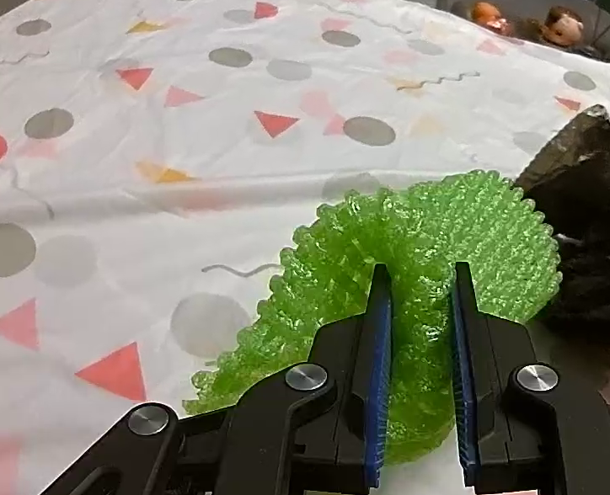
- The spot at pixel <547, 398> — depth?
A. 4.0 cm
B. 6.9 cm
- B
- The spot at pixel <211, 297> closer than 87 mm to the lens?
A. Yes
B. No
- B
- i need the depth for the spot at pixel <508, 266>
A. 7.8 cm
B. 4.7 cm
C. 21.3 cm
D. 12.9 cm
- D
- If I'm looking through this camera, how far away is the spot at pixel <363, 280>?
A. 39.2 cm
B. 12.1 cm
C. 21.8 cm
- B
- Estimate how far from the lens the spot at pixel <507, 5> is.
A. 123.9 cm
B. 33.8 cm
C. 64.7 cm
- A
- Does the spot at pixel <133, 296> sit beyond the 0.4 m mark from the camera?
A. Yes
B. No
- B
